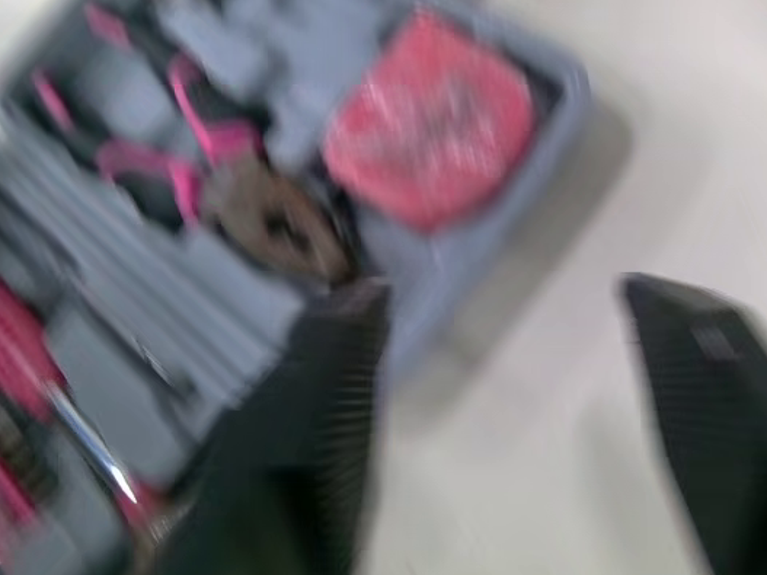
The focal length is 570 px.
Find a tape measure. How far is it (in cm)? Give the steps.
Location: (428, 139)
Edge pixels: (375, 209), (492, 51)
Apparent size = √((492 − 375)² + (209 − 51)²) = 197 px
Real size ≈ 5.5 cm
Distance from the camera = focal length × real size ÷ apparent size = 570 × 5.5 ÷ 197 = 15.9 cm
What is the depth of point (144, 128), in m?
0.199
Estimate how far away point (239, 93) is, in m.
0.187
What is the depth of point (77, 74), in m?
0.217
